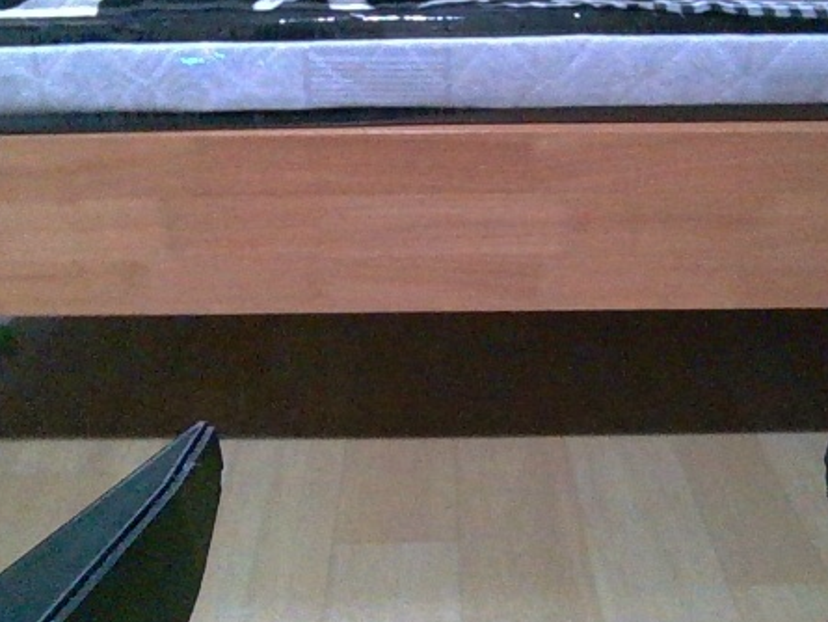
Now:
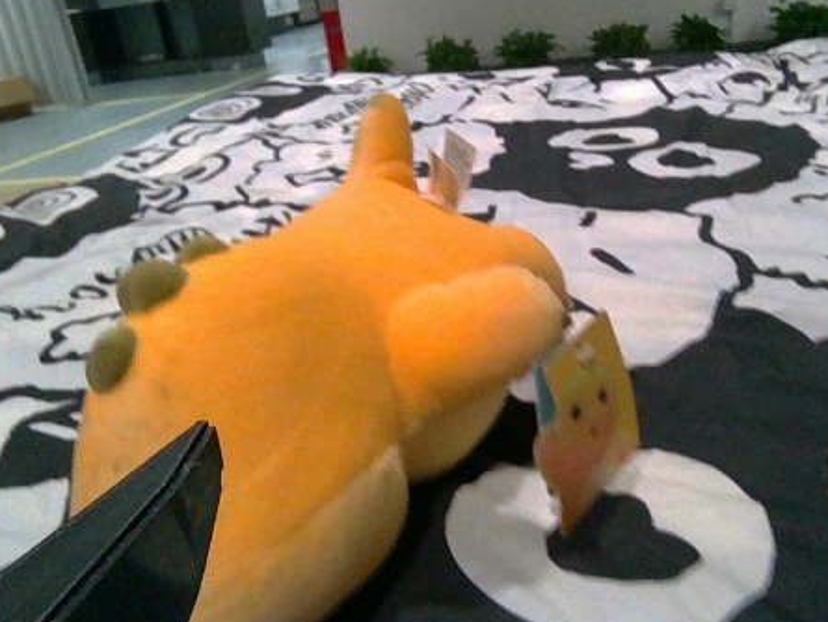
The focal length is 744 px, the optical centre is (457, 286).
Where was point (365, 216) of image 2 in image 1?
out of view
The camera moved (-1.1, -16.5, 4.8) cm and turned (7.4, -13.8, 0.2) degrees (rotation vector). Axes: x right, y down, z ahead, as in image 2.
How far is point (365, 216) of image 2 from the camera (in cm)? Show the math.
Same point in image 1: out of view, so can't triangulate
Estimated depth: about 30.6 cm
